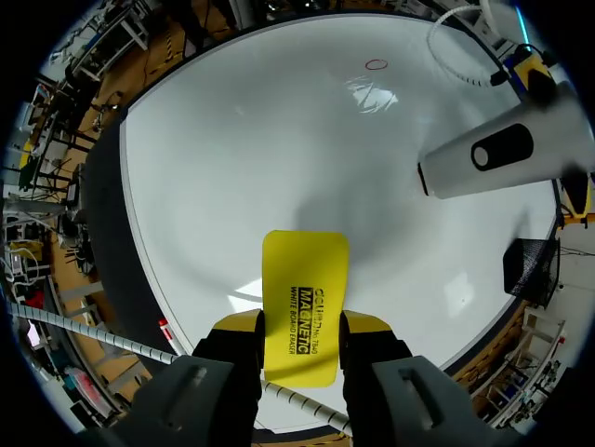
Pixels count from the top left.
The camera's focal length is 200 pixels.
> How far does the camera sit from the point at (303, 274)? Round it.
Close to 11 cm.
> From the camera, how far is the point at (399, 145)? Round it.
18 cm or so.
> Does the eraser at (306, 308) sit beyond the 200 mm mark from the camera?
no
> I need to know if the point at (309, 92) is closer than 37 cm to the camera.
yes
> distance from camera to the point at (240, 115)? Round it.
Depth: 18 cm.
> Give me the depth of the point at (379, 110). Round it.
The depth is 18 cm.
